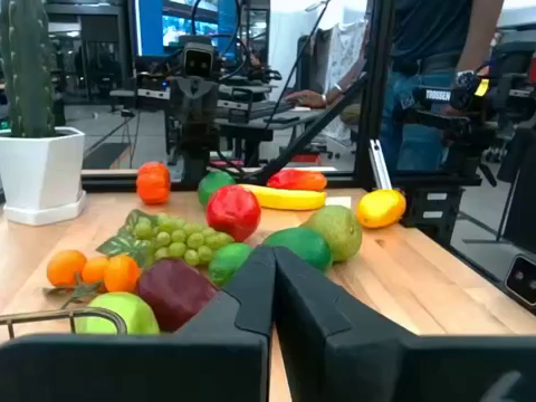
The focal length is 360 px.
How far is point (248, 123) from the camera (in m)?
1.225
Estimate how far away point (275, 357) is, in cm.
31.7
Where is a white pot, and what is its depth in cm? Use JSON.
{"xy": [39, 161], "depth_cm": 54.3}
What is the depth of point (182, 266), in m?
0.342
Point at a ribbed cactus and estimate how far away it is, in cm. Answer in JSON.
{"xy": [22, 17], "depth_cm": 49.7}
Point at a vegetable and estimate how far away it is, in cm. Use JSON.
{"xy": [232, 206], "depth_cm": 50.4}
